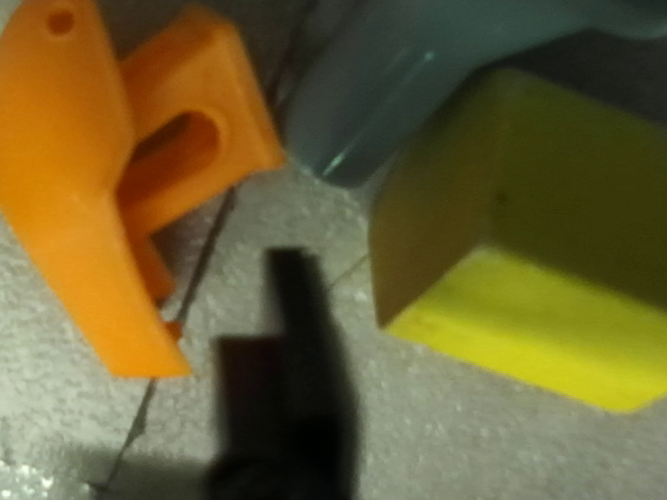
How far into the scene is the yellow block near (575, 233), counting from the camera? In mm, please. Estimated at 144 millimeters.
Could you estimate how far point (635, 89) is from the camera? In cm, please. The depth is 17.9 centimeters.
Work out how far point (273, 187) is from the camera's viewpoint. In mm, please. About 174 millimeters from the camera.
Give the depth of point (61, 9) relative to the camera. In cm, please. Its depth is about 14.0 centimeters.
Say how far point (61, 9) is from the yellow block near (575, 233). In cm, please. roughly 7.2 centimeters
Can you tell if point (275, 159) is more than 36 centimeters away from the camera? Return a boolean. False
